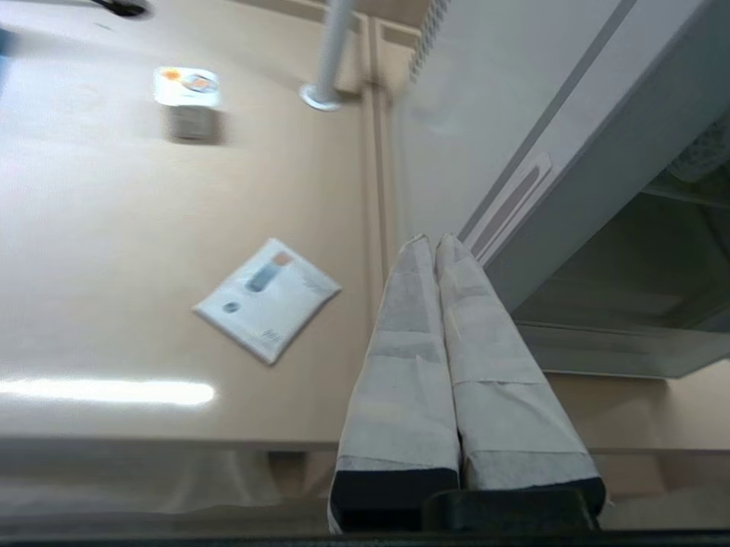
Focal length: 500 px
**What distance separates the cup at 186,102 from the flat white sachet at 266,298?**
The distance is about 0.263 m.

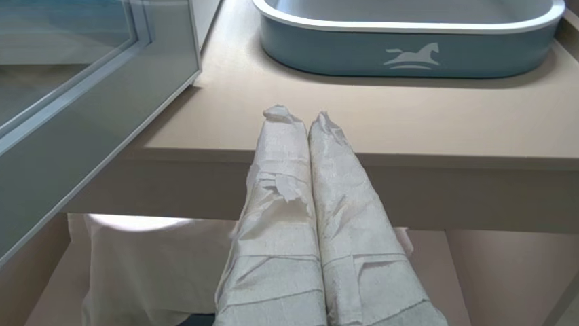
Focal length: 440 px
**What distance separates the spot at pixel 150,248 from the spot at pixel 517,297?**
The distance is about 0.547 m.

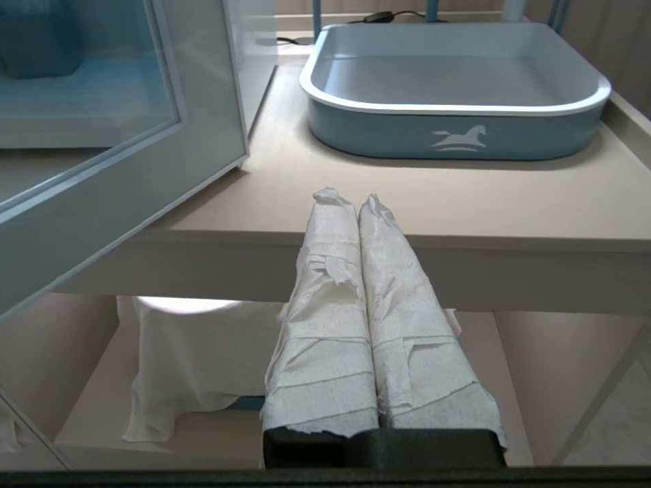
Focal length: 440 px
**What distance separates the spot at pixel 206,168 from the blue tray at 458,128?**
The distance is about 0.261 m.

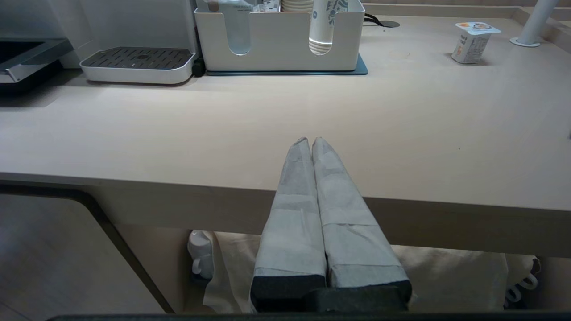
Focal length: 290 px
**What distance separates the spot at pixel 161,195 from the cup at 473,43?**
The distance is about 0.606 m.

